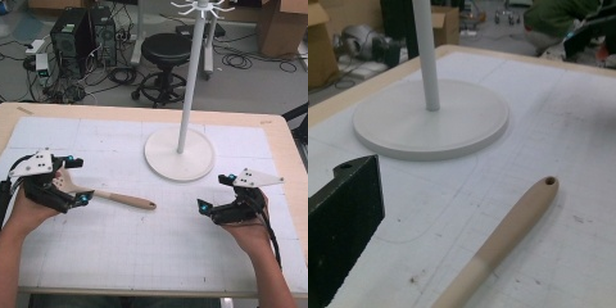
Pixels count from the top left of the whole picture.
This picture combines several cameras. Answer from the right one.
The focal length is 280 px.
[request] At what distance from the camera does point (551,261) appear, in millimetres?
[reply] Close to 208 millimetres.
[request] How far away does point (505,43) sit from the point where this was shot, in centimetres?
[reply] Roughly 287.9 centimetres.
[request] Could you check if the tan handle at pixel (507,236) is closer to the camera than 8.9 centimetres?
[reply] Nope.
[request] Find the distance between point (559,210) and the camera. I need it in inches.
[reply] Looks like 9.8 inches.
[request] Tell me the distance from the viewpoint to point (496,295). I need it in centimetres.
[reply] It's about 18.8 centimetres away.
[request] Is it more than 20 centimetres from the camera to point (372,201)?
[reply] Nope.
